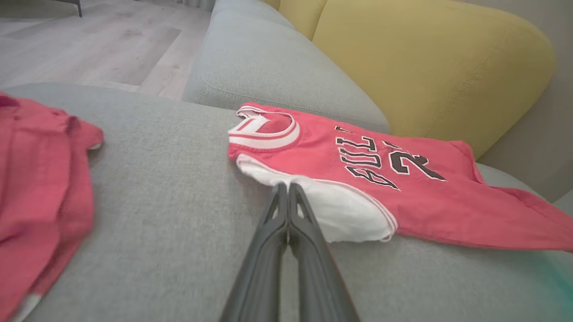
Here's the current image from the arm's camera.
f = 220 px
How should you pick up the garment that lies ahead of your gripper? Pinch a fold of fabric and lift gently
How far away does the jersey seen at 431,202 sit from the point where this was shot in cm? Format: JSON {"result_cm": 24.8}
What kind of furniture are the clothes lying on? A grey upholstered sofa
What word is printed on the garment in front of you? BULLS
